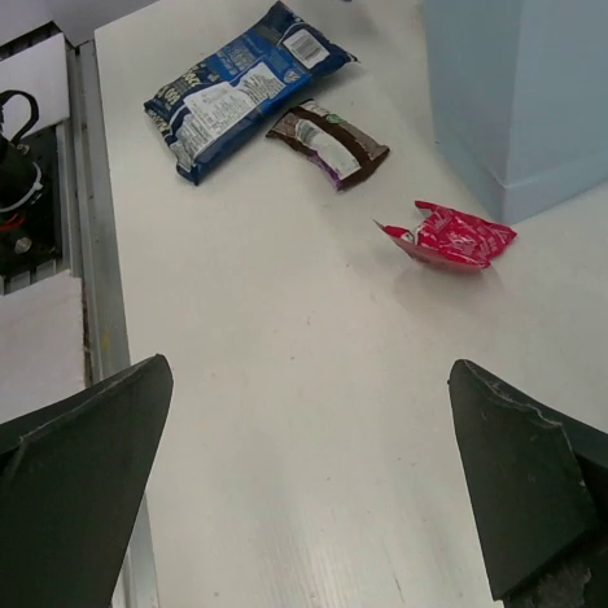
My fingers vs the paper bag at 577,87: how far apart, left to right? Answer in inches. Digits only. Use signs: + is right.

+5.9

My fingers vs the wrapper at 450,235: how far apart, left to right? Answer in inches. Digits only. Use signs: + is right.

+3.6

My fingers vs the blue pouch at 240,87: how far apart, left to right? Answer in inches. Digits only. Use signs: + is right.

-3.4

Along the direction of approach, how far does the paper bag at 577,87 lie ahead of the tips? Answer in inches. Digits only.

8.2

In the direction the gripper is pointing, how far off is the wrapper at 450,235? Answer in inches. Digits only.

7.8

